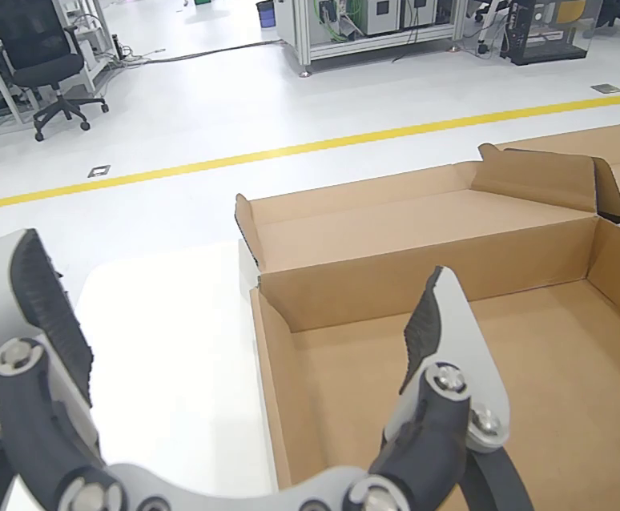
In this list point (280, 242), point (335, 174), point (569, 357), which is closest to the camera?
point (569, 357)

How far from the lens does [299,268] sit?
346 millimetres

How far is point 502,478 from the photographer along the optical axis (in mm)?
81

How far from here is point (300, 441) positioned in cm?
25.1

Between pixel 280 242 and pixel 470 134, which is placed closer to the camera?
pixel 280 242

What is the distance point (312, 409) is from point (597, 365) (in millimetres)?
227

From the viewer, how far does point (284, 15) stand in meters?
2.940

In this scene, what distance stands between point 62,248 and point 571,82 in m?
3.031

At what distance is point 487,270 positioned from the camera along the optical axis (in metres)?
0.381

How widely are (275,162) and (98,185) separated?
1.030 metres

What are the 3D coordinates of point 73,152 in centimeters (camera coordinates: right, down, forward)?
(-160.8, -71.2, 235.1)

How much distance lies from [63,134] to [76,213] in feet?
4.029

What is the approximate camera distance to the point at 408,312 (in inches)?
15.09

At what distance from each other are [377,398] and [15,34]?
357.1cm

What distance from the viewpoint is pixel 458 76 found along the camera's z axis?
2672 millimetres

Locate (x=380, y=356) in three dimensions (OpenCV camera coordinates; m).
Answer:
(0.060, 0.086, 0.347)

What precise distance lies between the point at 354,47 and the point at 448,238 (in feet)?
9.833

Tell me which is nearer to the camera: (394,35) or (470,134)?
(470,134)

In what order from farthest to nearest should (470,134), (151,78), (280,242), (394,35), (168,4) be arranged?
(168,4) → (151,78) → (394,35) → (470,134) → (280,242)

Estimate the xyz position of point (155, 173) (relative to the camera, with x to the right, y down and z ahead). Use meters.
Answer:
(-0.873, -0.470, 2.056)

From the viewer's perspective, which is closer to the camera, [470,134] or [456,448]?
[456,448]

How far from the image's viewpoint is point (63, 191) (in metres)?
1.980

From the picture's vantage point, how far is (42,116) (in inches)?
108.00
